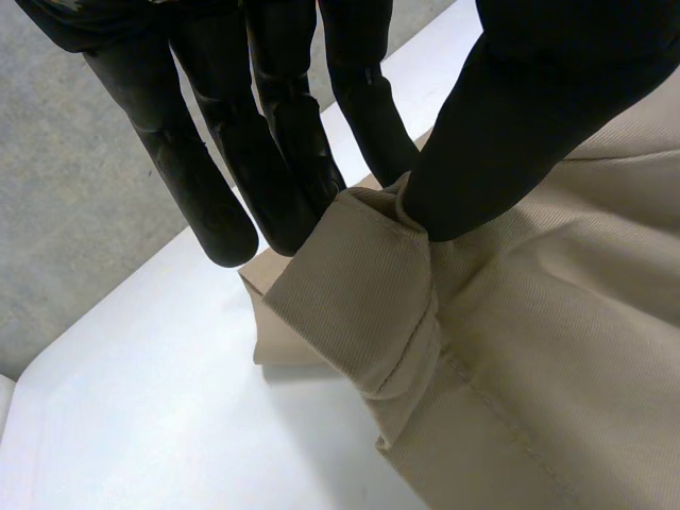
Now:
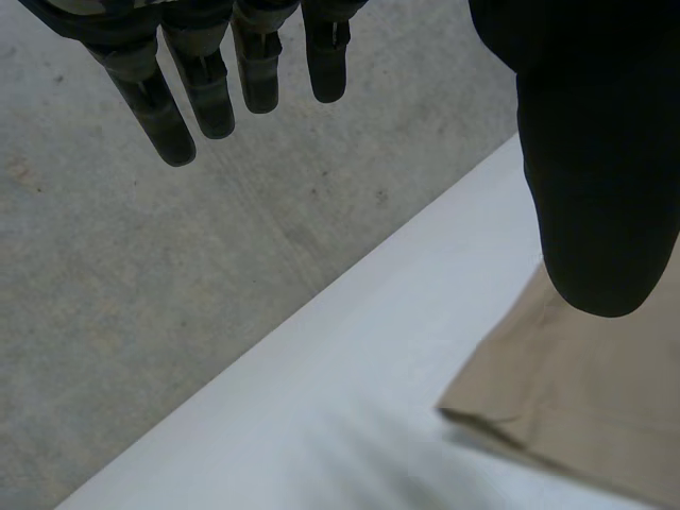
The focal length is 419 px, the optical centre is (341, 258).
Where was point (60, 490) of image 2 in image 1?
[52, 329]
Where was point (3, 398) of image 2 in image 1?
out of view
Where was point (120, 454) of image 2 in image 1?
[104, 297]
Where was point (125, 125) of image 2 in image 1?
out of view
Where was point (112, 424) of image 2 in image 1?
[91, 271]
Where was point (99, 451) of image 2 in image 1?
[83, 295]
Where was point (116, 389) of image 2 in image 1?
[89, 238]
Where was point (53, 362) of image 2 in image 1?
[18, 212]
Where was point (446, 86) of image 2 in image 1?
out of view
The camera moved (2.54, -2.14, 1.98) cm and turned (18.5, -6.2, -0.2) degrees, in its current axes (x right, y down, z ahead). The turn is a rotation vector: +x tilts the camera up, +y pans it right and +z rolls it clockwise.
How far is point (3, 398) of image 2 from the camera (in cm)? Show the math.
Same point in image 1: out of view, so can't triangulate
Estimated depth ≈ 56.6 cm
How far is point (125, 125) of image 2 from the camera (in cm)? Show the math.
Same point in image 1: out of view, so can't triangulate
Estimated depth ≈ 62.4 cm
